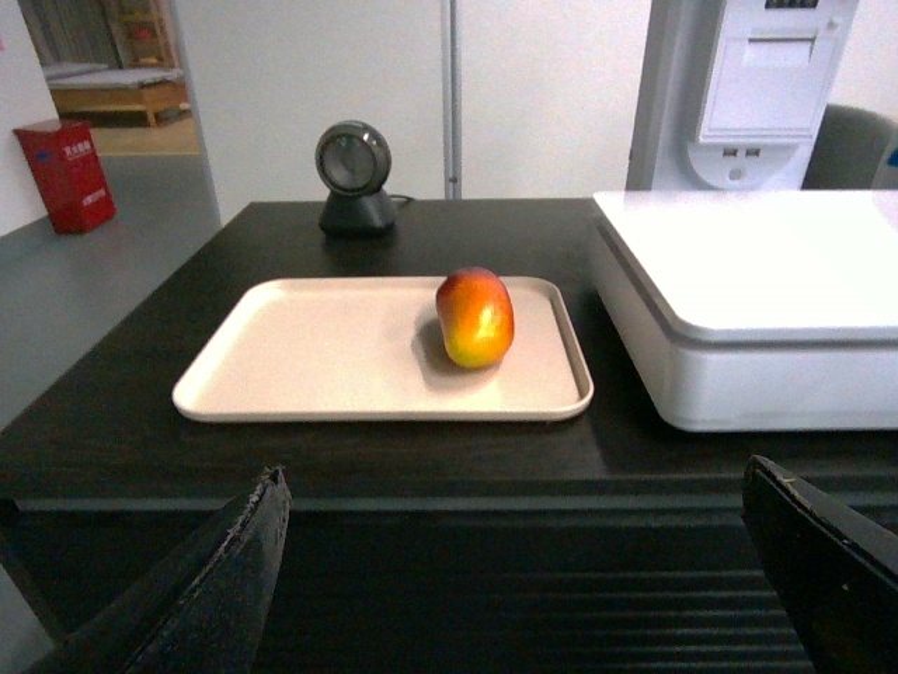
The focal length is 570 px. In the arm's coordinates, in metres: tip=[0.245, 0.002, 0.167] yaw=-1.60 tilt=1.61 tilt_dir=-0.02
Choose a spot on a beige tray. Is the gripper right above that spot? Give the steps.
Beige tray: pixel (323, 365)
Going straight down, the gripper lands: below the picture
Error right in the picture ≈ -0.119 m
Error up in the picture ≈ 0.315 m
Picture right, in the arm's axes = (cos(yaw), sin(yaw)) = (cos(-1.60), sin(-1.60)) = (-0.029, -1.000)
Picture up, in the arm's axes = (-sin(yaw), cos(yaw)) = (1.000, -0.029)
Move = error right × picture right + error up × picture up = -0.119 × (-0.029, -1.000) + 0.315 × (1.000, -0.029) = (0.318, 0.110) m
Target = tip + move = (0.245, 0.002) + (0.318, 0.110) = (0.563, 0.112) m
Length of the move = √(0.318² + 0.110²) = 0.336 m
Lined up (within 0.02 m)? 0.336 ≥ 0.02, so no
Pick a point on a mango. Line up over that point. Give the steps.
Mango: pixel (476, 318)
Going straight down, the gripper lands: below the picture
Error right in the picture ≈ 0.002 m
Error up in the picture ≈ 0.303 m
Picture right, in the arm's axes = (cos(yaw), sin(yaw)) = (cos(-1.60), sin(-1.60)) = (-0.029, -1.000)
Picture up, in the arm's axes = (-sin(yaw), cos(yaw)) = (1.000, -0.029)
Move = error right × picture right + error up × picture up = 0.002 × (-0.029, -1.000) + 0.303 × (1.000, -0.029) = (0.303, -0.011) m
Target = tip + move = (0.245, 0.002) + (0.303, -0.011) = (0.548, -0.009) m
Length of the move = √(0.303² + (-0.011)²) = 0.303 m
Already lined up (within 0.02 m)? 0.303 ≥ 0.02, so no
